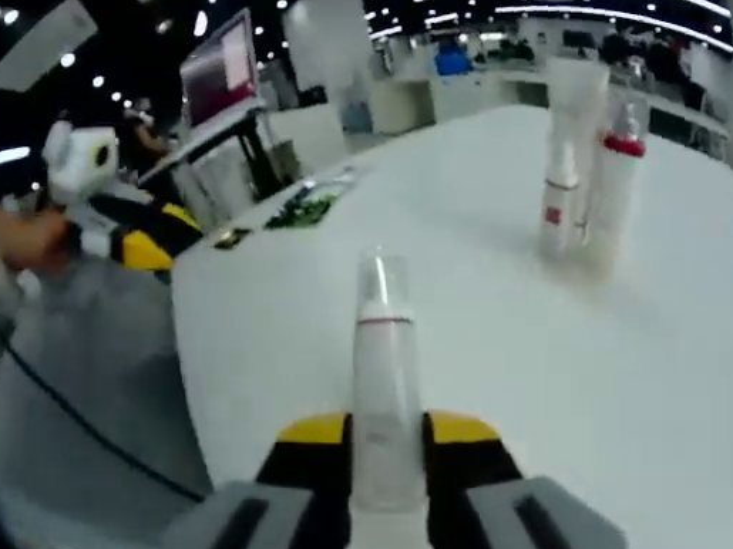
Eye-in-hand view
Q1. Between the slim white bottle seen at <385, 369> and the surface at <326, 134>, which is nearer the lens?
A1. the slim white bottle seen at <385, 369>

Q2. distance the slim white bottle seen at <385, 369> and the surface at <191, 259>
I need it in centimetres.
A2. ~47.6cm

Q3. I'm wondering how far the surface at <292, 393> is from the surface at <326, 134>. I need it in centimetres.
A3. ~204.5cm

Q4. How far does the surface at <607, 150> lie from the point of view of this shot? I need it in centimetres.
A4. ~15.7cm

Q5. How far from the surface at <436, 373> is the surface at <339, 33>? I need it in centimetres.
A5. ~495.9cm

Q6. Camera-to-surface at <292, 393> range? I need it in centimetres.
A6. ~21.3cm

Q7. is the surface at <436, 373> more distant from the lens than the surface at <191, 259>
A7. no

Q8. I want to know how far the surface at <339, 33> is from the camera. I need it in centimetres.
A8. ~342.0cm

